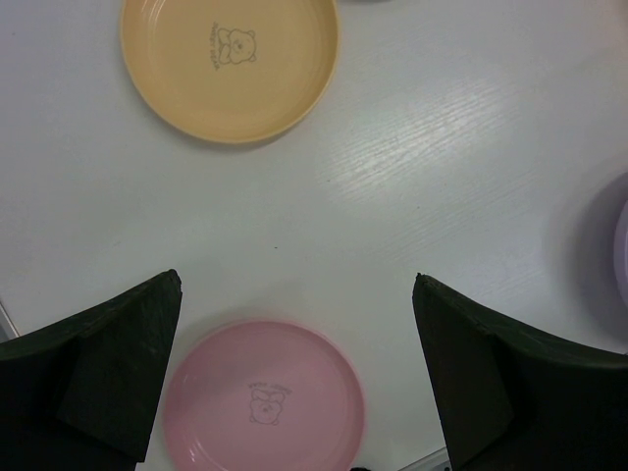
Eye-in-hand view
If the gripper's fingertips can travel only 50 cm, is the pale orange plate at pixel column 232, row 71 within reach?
yes
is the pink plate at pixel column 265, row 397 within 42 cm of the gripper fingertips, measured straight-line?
yes
